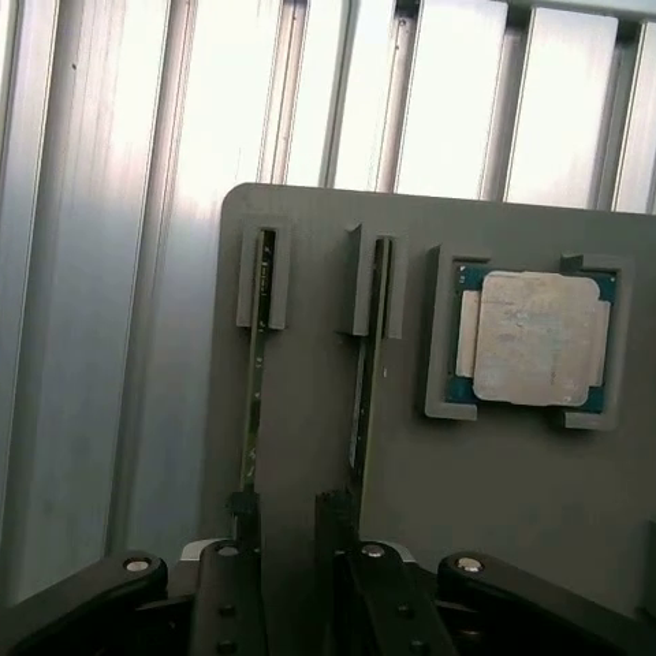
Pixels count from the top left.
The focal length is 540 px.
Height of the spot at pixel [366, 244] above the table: 0.026 m
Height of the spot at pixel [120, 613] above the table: 0.110 m
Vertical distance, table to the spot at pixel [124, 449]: 0.000 m
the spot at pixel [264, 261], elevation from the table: 0.027 m
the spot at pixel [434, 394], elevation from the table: 0.017 m
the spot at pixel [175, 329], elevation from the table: 0.000 m
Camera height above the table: 0.195 m
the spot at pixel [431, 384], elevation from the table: 0.017 m
